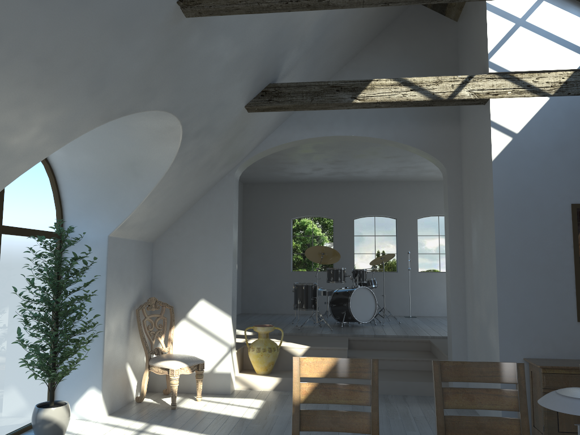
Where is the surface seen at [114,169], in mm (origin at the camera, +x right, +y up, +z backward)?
(-1733, 472, -4950)

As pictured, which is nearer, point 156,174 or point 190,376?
point 156,174

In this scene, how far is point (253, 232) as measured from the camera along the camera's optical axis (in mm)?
11410

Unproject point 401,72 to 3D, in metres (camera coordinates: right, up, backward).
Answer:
(1.37, 1.77, -6.13)

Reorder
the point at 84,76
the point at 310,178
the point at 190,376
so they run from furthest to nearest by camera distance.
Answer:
the point at 310,178
the point at 190,376
the point at 84,76

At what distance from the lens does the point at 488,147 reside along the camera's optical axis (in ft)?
15.7

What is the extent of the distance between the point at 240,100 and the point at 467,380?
3.27 m

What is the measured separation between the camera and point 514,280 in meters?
4.52

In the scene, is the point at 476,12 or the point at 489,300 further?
the point at 476,12

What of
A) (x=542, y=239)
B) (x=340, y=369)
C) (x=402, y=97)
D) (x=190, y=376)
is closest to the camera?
(x=340, y=369)

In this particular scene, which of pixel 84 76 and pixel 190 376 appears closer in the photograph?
pixel 84 76

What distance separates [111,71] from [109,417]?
355 cm

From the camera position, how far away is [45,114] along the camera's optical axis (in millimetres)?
3012

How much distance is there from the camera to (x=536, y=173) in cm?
459

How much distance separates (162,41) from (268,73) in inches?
66.2

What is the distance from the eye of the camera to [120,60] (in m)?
3.11

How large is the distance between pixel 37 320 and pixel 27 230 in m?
0.87

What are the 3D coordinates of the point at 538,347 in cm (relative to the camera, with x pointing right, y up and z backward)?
(220, -115, -444)

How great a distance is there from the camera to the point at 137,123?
14.3 feet

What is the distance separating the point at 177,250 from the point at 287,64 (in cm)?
268

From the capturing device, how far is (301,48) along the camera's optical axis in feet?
16.1

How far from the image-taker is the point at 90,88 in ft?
10.2

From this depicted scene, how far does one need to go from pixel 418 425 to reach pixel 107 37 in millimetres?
4269
